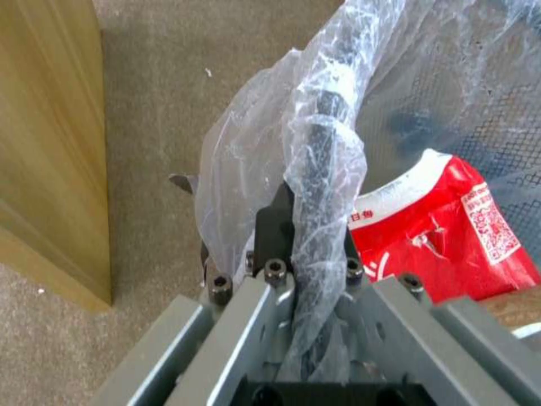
Prompt: For this image, determine the depth of pixel (427, 323).
Response: 7.3 centimeters

Prompt: Please estimate how far pixel (270, 49) lies from pixel (209, 102).
Response: 15.8 centimeters

Prompt: Who's closer to the camera, pixel (471, 274) or pixel (270, 49)?
Response: Pixel (471, 274)

Prompt: Straight-line distance, pixel (32, 210) to pixel (202, 332)?
Response: 19.8 centimeters

Prompt: By what amount is pixel (32, 210) deeper than pixel (202, 332)?
Response: 12.0 centimeters

Prompt: Tell me how far into the scene pixel (209, 102) sits, measured from the camera.
Response: 47.2 centimeters

